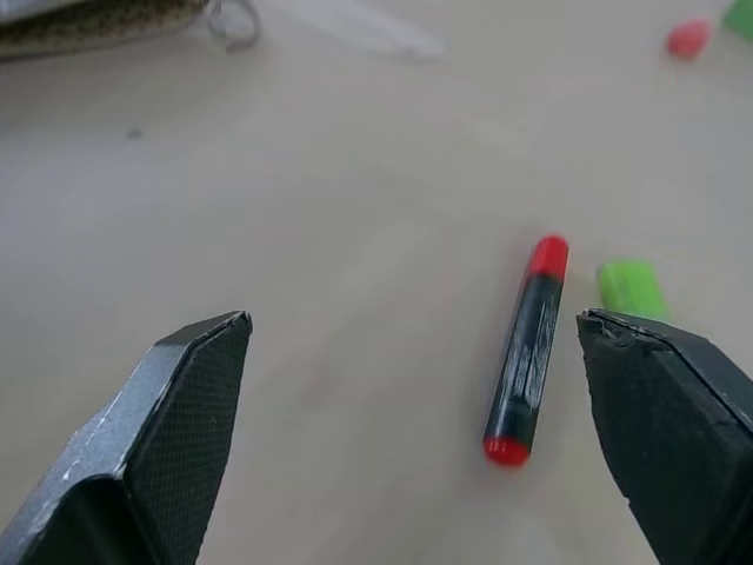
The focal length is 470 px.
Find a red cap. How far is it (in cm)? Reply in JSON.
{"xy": [550, 256], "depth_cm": 23.2}
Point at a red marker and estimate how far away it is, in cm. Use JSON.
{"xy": [511, 426], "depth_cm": 17.1}
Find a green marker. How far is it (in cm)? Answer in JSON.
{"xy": [628, 283], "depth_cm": 23.0}
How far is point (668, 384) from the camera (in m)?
0.069
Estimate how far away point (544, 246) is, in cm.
23.8
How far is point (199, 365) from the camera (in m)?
0.075
